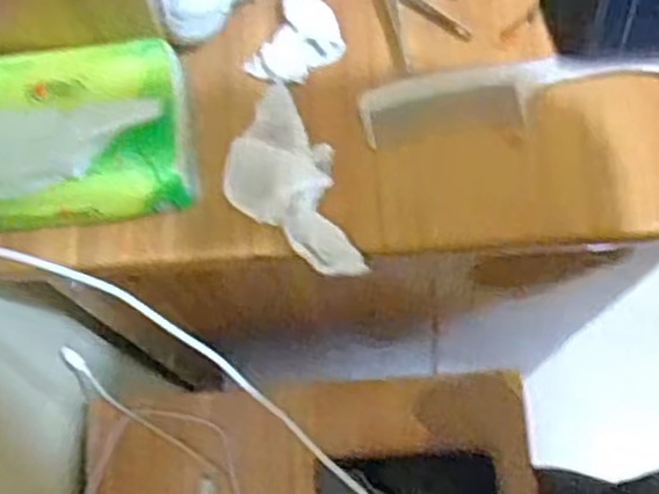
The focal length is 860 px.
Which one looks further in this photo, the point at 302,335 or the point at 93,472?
the point at 302,335

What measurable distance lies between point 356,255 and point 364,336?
672 millimetres

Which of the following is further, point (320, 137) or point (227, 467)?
point (227, 467)

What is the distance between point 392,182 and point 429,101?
0.062 m

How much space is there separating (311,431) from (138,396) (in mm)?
162

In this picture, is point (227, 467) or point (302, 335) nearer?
point (227, 467)

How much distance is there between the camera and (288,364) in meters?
1.190

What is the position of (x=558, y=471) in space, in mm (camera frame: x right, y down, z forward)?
(327, 320, 1207)

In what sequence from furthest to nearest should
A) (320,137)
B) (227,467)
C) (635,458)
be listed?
(635,458) > (227,467) > (320,137)

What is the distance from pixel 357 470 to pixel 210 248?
0.970 ft

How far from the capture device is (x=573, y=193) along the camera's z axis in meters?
0.559

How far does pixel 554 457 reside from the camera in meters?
1.208

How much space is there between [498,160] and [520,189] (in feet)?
0.080

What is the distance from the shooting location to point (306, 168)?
550 millimetres

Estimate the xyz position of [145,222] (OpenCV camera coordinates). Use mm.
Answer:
(-120, -16, 563)

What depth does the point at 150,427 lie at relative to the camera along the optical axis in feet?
2.550

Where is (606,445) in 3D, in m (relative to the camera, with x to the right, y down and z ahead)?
(0.390, 0.281, 1.192)

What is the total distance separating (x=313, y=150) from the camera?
0.564m

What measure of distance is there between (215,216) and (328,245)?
0.252 ft

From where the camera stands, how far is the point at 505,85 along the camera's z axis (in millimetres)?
574

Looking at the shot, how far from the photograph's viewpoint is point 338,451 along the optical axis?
752 mm

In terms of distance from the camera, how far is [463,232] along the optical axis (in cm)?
55.0

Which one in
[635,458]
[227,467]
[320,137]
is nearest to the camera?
[320,137]
